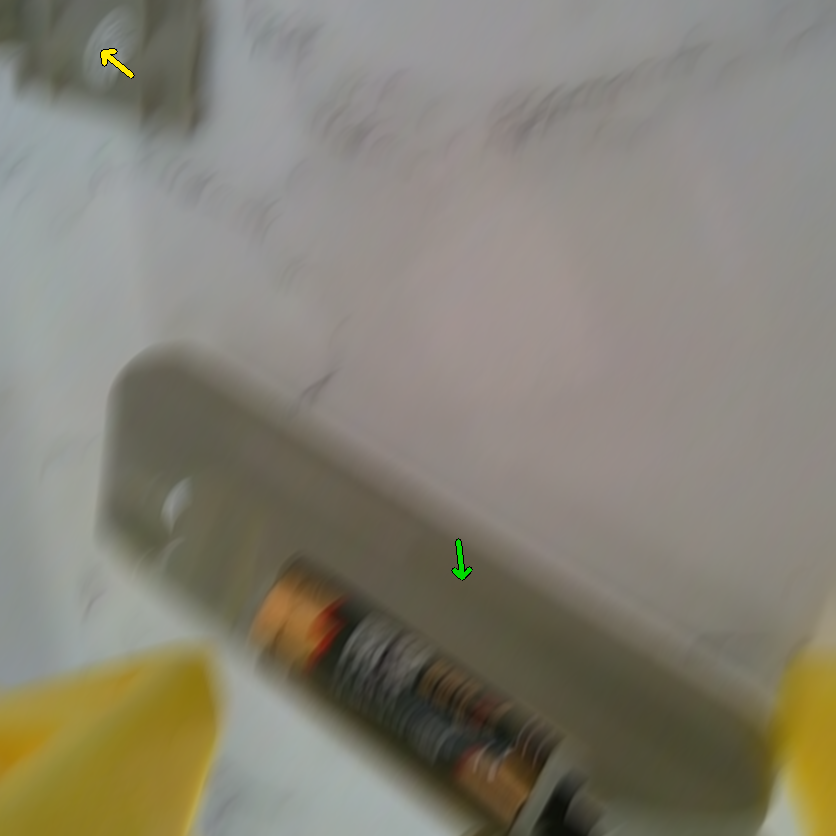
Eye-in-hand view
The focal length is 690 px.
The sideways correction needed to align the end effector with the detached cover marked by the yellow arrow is 8 cm to the left.
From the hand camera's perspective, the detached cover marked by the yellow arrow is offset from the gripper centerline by 8 cm up.
